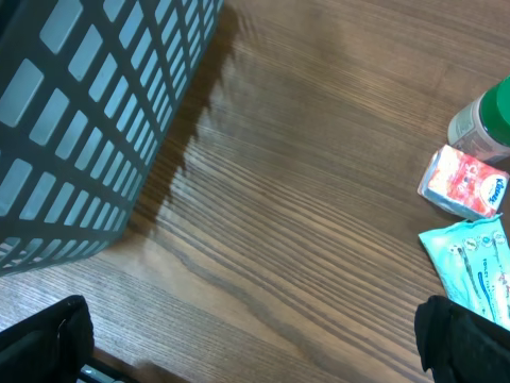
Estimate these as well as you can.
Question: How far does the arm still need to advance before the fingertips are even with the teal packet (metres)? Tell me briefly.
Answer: 0.203 metres or so.

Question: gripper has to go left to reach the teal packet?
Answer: No.

